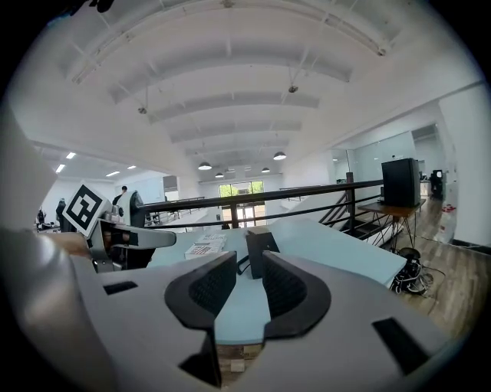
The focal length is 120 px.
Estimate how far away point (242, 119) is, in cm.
371.8
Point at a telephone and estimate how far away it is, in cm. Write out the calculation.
Location: (258, 246)
Edge pixels: (247, 254), (278, 249)
Size in the image = √((278 - 247)² + (254 - 249)²) = 31 px
Actual size ≈ 12.1 cm
Depth = focal length · actual size / size in the image = 120 · 12.1 / 31 = 46.8 cm
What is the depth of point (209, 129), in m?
3.939
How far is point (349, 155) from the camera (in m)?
3.516
